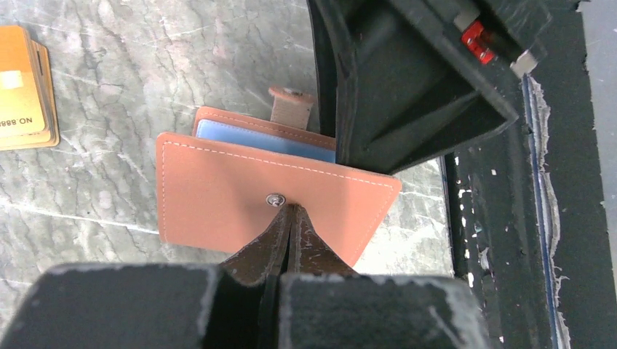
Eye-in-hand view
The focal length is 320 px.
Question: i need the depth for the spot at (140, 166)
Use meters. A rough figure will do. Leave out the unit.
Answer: 0.18

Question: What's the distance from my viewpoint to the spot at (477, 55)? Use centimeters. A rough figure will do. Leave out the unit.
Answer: 10

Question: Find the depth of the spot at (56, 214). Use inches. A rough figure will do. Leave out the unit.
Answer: 7

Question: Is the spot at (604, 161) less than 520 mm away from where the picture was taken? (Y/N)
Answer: Y

